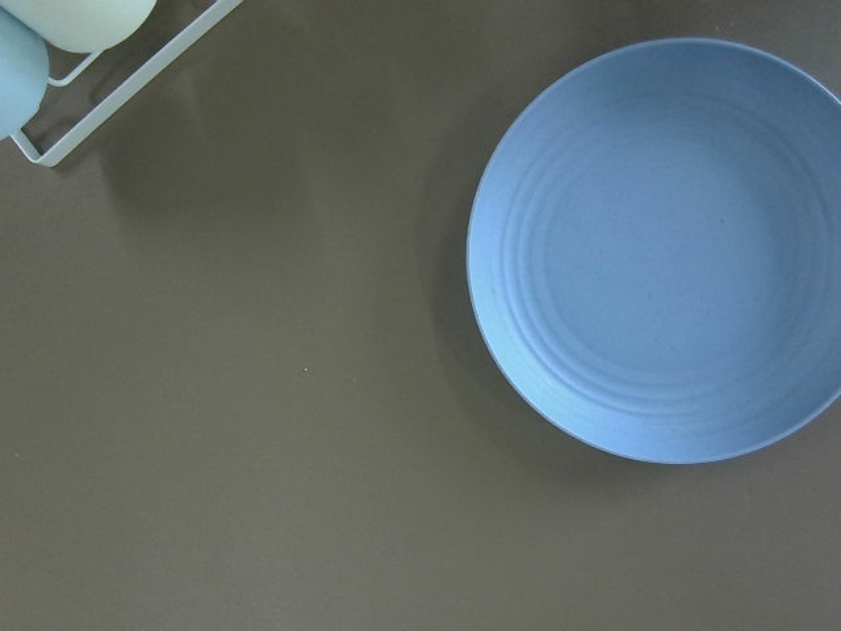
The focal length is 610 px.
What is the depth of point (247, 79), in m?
0.361
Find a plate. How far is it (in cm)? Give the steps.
Location: (655, 230)
Opposite edges: (654, 41), (654, 460)
Size in the image = 460 - 41 = 419 px
True size ≈ 22.7 cm
Distance from the camera = focal length * true size / size in the image = 610 * 22.7 / 419 = 33.0 cm
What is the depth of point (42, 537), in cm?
39.0
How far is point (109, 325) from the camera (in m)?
0.377
